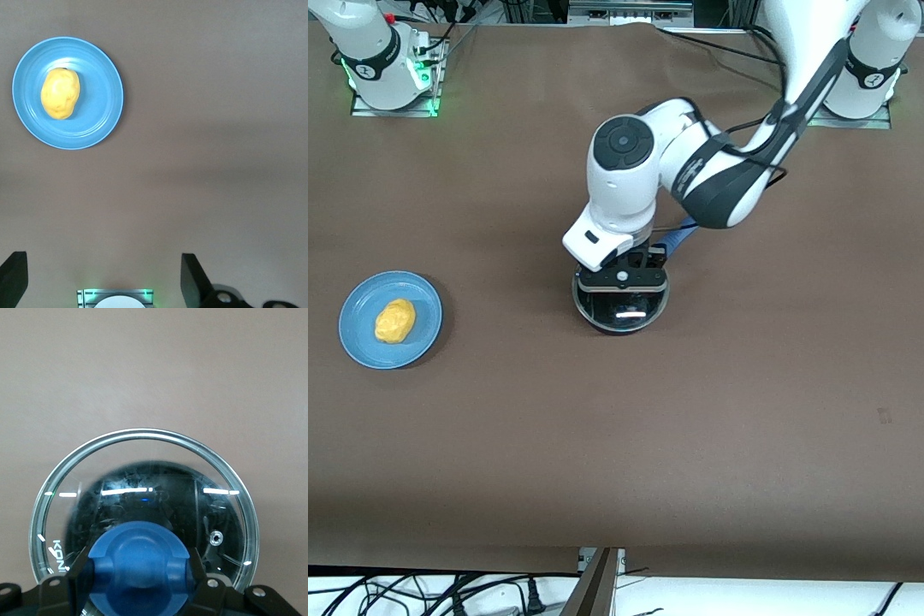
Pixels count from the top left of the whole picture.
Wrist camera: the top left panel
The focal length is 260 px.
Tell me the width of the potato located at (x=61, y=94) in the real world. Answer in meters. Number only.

0.06

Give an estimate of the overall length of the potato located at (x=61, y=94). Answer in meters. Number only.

0.09

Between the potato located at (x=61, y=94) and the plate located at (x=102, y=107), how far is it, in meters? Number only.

0.09

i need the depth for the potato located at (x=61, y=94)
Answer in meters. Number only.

0.44

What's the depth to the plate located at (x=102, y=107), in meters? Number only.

0.50

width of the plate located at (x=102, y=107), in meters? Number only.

0.20

